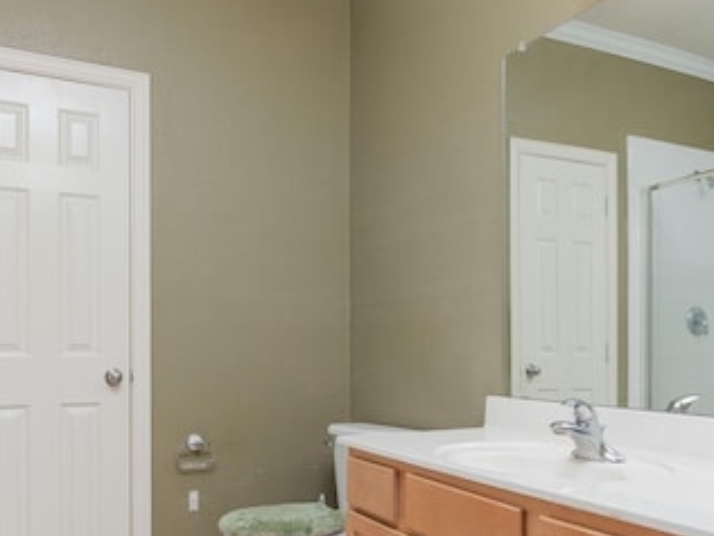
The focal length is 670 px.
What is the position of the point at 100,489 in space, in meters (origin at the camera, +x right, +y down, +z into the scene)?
(-1.01, 0.87, 2.52)

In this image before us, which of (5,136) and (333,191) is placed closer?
(5,136)

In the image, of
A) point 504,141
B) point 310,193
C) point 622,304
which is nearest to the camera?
point 622,304

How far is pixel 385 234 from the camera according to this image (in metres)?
2.87

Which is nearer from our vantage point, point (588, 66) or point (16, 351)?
point (588, 66)

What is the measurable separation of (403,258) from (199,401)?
3.37 ft

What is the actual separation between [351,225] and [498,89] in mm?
1072

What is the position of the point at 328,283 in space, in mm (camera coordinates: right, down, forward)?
(-135, 84, 3089)

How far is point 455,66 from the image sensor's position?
2.50m

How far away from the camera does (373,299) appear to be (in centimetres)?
292

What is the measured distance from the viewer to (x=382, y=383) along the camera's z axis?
9.19 ft

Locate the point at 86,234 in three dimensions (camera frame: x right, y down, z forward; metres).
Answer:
(-1.06, -0.12, 2.62)

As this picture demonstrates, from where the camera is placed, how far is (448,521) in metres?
1.43

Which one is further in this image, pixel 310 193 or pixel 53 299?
pixel 310 193

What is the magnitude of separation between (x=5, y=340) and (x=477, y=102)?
74.9 inches

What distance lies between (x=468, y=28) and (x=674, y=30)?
2.70 ft

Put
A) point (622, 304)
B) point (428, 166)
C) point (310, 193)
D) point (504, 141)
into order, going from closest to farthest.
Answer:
point (622, 304)
point (504, 141)
point (428, 166)
point (310, 193)

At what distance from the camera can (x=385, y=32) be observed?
2968 millimetres

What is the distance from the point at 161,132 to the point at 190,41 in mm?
419

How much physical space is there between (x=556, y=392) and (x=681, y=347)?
1.37 feet

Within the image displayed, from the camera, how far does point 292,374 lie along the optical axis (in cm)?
294

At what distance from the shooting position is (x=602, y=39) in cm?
195

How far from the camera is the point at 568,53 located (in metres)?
2.04
